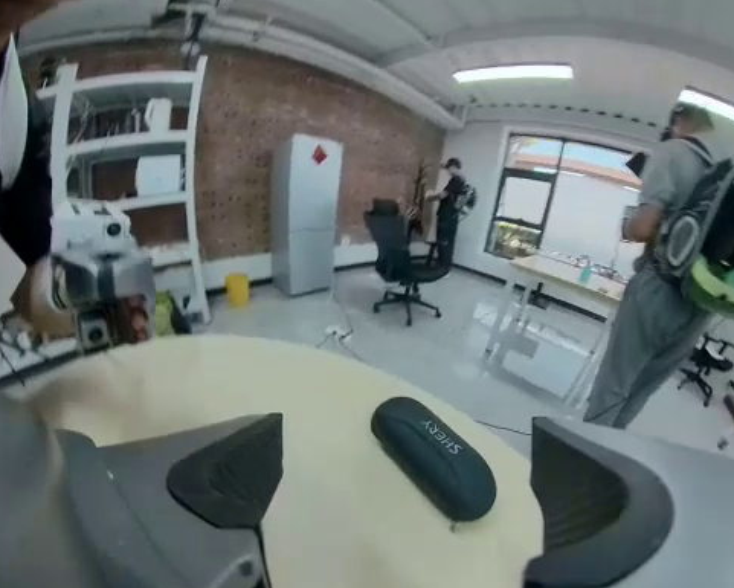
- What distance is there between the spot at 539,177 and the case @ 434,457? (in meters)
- 4.37 m
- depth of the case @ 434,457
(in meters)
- 0.21 m
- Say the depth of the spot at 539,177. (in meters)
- 2.92 m
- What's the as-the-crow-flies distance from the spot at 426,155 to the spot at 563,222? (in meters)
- 2.58 m
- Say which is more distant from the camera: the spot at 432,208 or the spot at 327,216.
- the spot at 432,208
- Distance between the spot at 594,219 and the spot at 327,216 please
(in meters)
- 3.83 m
